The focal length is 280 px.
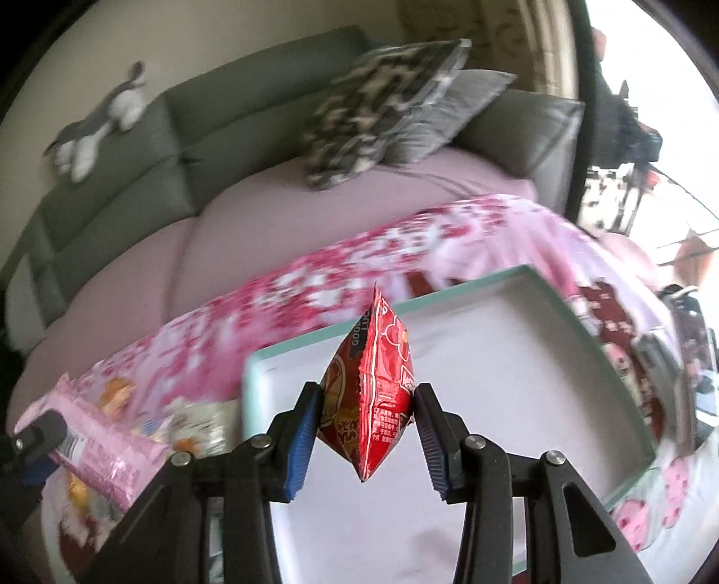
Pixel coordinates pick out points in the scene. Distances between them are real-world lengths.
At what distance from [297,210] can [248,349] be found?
28.4 cm

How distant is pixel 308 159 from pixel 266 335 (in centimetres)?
40.1

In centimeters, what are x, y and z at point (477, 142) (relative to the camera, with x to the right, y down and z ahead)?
(25.3, -39.2, 49.5)

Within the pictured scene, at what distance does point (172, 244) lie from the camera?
62.0 centimetres

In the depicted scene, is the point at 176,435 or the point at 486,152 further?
the point at 486,152

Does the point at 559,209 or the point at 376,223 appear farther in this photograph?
the point at 559,209

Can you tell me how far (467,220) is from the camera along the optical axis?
354 millimetres

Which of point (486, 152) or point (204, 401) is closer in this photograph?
point (204, 401)

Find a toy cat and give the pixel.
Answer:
(99, 121)

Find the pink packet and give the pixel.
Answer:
[104, 454]

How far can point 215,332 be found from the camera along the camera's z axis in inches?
12.10

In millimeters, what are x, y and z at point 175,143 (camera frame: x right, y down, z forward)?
(-665, -606, 654)

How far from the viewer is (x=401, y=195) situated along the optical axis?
1.429ft

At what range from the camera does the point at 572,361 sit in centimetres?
19.6

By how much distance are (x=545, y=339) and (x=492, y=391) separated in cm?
7.8

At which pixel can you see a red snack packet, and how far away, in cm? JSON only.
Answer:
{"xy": [373, 382], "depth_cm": 9.6}

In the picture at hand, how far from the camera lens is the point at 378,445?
87mm

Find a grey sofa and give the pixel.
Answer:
(135,148)

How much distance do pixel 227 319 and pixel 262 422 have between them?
0.162 m

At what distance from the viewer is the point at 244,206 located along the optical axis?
0.545 m

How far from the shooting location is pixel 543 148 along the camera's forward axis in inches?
16.32
